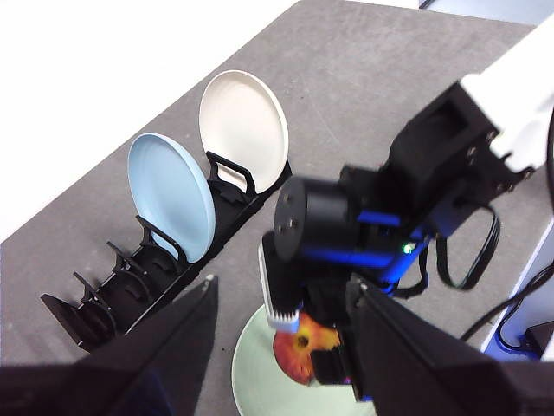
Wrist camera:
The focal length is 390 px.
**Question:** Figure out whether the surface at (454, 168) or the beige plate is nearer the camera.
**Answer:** The surface at (454, 168)

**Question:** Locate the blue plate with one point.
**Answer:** (170, 197)

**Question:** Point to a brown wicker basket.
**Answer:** I can't answer that: there isn't a brown wicker basket in the photo.

